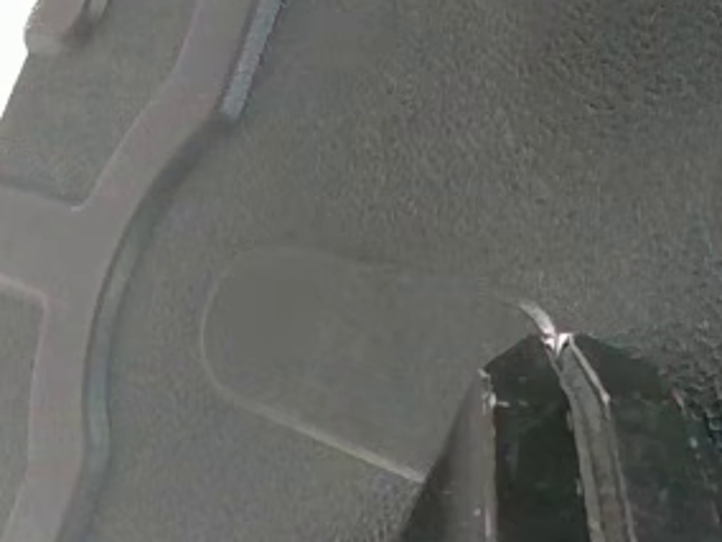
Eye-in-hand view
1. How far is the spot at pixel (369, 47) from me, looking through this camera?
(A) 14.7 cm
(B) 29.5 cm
(A) 14.7 cm
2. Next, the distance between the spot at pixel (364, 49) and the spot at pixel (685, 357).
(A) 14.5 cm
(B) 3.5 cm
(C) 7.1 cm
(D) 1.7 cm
(C) 7.1 cm
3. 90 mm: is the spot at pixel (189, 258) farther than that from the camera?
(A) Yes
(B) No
(A) Yes
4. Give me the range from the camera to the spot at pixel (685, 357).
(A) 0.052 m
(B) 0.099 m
(B) 0.099 m
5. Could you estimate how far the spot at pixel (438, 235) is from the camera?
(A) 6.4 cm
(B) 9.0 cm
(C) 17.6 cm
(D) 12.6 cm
(D) 12.6 cm
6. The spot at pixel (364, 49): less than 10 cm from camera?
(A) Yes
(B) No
(B) No
